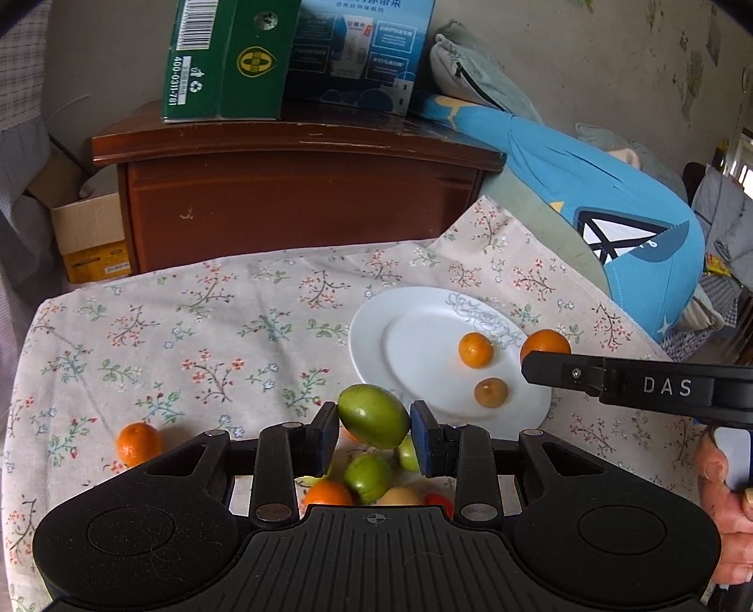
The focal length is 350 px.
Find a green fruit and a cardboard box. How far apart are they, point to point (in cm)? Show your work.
Green fruit: at (370, 411), depth ≈ 13.8 cm
Cardboard box: at (356, 54), depth ≈ 45.1 cm
Gap across the image ≈ 48.0 cm
Depth gap = 45.1 − 13.8 = 31.3 cm
Total distance = √(gap across the image² + depth gap²) = √(48.0² + 31.3²) = 57.3 cm
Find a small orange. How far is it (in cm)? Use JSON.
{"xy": [140, 443], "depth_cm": 18.0}
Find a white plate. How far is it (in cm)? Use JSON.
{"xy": [406, 334], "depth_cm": 34.7}
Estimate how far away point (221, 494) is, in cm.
7.6
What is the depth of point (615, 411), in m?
0.323
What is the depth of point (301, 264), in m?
0.390
